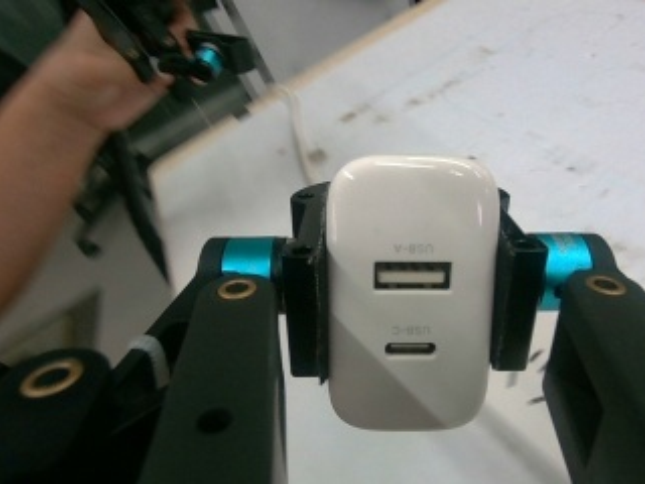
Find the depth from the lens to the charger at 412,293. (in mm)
Approx. 90mm.
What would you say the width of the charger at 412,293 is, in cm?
Approx. 3.3cm.
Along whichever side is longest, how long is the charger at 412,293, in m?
Approx. 0.059m.
